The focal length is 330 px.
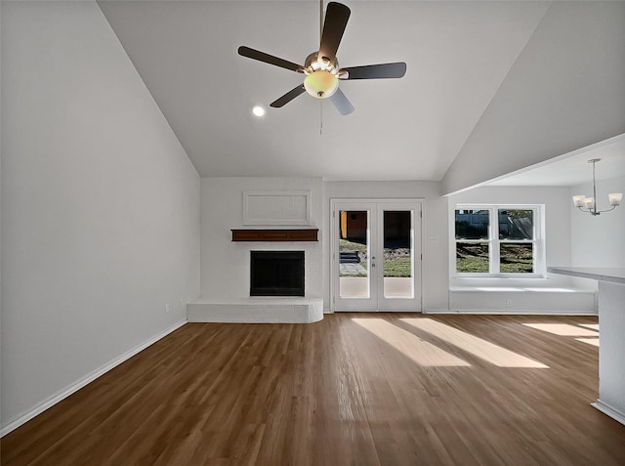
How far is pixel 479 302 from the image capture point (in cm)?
602

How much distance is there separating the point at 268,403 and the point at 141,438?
914 mm

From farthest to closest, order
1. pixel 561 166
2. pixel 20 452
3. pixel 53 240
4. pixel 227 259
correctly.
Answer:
1. pixel 227 259
2. pixel 561 166
3. pixel 53 240
4. pixel 20 452

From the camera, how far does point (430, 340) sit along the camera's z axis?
14.4ft

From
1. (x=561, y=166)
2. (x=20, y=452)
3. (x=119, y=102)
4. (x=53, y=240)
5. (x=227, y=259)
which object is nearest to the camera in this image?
(x=20, y=452)

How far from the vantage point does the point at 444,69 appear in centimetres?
397

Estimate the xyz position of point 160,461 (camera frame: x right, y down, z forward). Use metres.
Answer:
(-0.91, 1.37, 1.97)

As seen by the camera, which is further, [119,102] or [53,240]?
[119,102]

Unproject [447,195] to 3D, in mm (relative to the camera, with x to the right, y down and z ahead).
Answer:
(2518, -691, 6121)

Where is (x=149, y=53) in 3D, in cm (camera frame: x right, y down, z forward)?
(-186, -206, 377)

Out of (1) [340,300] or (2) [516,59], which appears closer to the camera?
(2) [516,59]

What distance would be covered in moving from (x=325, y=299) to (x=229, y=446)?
406cm

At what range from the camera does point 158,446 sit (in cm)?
212

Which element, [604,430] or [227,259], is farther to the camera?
[227,259]

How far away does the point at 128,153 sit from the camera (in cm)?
373

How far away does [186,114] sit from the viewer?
15.2ft

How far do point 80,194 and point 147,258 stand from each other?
52.7 inches

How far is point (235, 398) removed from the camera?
277 cm

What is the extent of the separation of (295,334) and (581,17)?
4.54 m

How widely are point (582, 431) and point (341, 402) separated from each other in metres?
1.70

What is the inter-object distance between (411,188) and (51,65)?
5.33m

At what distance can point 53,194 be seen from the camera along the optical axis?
2.67 m

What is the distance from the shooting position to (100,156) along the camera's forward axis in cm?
325
